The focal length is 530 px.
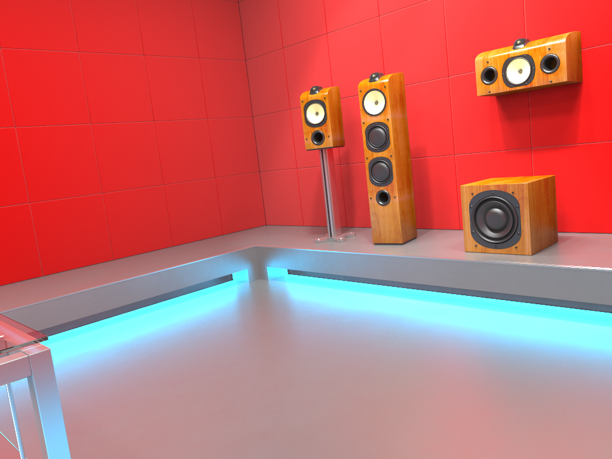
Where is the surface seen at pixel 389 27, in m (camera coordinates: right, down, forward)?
(0.58, -1.39, 3.64)

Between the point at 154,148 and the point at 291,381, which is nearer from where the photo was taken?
the point at 291,381

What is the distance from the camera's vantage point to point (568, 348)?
2.08 meters

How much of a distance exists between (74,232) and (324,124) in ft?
6.24

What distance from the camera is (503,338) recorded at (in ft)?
7.39

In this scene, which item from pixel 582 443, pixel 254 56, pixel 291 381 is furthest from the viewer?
pixel 254 56

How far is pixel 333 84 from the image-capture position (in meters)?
4.09

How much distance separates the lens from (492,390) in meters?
1.81

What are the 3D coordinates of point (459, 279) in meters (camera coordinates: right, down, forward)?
(0.78, 0.26, 2.71)

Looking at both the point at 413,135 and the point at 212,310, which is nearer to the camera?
the point at 212,310

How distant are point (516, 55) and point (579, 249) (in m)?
1.08

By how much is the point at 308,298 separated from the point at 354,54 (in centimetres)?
187

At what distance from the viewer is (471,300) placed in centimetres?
281

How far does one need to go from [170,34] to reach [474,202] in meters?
2.82

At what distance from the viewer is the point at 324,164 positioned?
362cm

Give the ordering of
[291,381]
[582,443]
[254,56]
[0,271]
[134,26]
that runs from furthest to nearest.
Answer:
[254,56], [134,26], [0,271], [291,381], [582,443]

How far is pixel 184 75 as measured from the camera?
14.2 ft

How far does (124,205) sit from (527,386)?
10.2ft

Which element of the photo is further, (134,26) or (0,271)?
(134,26)

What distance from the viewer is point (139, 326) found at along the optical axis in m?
3.04

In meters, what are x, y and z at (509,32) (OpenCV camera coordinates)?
(1.18, -1.15, 3.08)

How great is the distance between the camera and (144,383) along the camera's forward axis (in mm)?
2211

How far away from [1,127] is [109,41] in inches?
39.5
